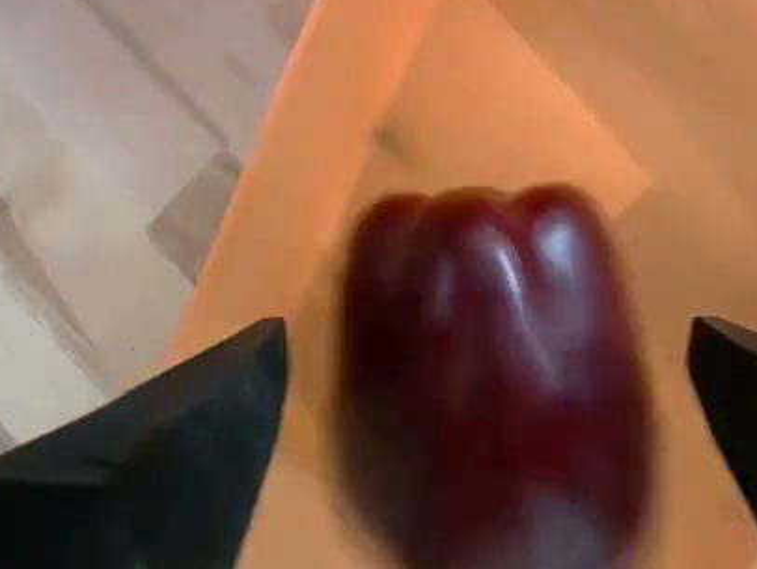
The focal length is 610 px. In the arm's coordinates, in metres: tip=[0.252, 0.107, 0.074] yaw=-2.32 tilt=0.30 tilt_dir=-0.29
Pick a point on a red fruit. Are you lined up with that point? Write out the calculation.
Red fruit: at (513, 372)
Where the gripper would land: (507, 320)
Error right in the picture ≈ 0.002 m
Error up in the picture ≈ -0.011 m
Picture right, in the arm's axes = (cos(yaw), sin(yaw)) = (cos(-2.32), sin(-2.32)) = (-0.681, -0.732)
Picture up, in the arm's axes = (-sin(yaw), cos(yaw)) = (0.732, -0.681)
Move = error right * picture right + error up * picture up = 0.002 * (-0.681, -0.732) + (-0.011) * (0.732, -0.681) = (-0.009, 0.006) m
New position = tip + move = (0.252, 0.107) + (-0.009, 0.006) = (0.243, 0.113) m
Distance to move = sqrt((-0.009)^2 + 0.006^2) = 0.011 m
Lined up (within 0.02 m)? 0.011 < 0.02, so yes
